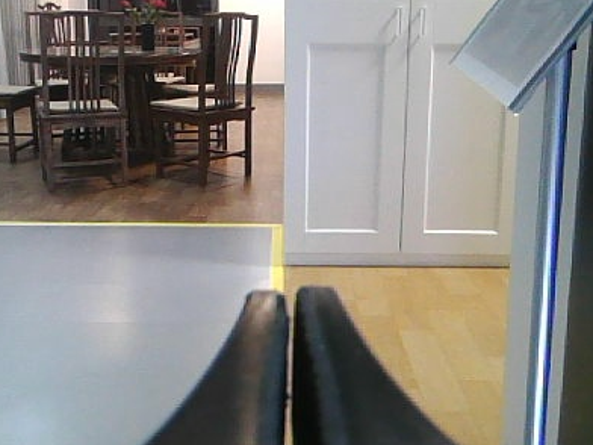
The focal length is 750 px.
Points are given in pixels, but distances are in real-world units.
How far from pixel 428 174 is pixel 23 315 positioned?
1595mm

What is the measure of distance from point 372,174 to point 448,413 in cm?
119.9

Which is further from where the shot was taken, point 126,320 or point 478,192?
point 478,192

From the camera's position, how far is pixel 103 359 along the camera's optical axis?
2.279 metres

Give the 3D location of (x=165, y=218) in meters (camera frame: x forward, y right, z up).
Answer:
(3.662, -0.640, 0.018)

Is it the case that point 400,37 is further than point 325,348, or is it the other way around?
point 400,37

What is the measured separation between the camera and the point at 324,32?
283.5cm

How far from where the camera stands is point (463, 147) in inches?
116.90

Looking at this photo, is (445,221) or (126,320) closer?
(126,320)

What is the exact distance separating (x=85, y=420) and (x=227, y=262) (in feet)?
3.726

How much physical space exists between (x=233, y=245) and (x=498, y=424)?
151.8 cm

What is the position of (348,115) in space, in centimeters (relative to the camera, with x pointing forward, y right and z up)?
(293.7, 20.6, 42.1)

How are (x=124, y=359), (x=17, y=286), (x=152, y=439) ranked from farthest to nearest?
(x=17, y=286) → (x=124, y=359) → (x=152, y=439)

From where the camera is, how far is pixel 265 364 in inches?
3.68

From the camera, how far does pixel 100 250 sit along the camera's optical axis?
3203 mm

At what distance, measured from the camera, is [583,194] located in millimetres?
1166

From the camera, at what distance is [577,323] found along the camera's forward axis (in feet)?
3.974

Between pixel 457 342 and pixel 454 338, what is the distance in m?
0.027

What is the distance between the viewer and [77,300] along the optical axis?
8.855 feet

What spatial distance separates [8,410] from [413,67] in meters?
1.835

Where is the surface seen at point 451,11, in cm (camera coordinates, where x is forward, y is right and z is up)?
(280.1, 58.8, 80.0)

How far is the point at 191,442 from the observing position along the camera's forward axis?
3.10 inches

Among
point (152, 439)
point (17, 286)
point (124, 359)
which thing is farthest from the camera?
point (17, 286)
